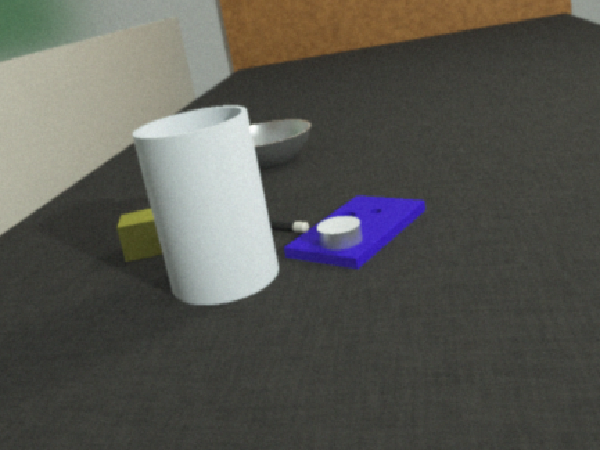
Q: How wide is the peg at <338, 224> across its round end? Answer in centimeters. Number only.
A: 3.0
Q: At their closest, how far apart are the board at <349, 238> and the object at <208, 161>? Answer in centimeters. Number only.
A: 0.8
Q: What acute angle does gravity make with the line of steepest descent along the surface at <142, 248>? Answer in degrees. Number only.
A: 0
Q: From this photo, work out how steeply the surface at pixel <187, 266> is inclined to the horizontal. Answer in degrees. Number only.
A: 90
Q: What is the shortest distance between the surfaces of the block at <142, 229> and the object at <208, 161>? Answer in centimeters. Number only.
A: 4.4
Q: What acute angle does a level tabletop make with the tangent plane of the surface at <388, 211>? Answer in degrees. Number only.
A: 0
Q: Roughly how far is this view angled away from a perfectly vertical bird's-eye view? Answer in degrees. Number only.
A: 68
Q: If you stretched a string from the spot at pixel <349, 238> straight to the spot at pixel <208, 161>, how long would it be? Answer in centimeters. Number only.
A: 11.7
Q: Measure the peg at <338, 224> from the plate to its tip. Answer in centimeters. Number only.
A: 1.2
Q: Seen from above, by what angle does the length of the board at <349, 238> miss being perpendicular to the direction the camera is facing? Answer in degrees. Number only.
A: 54
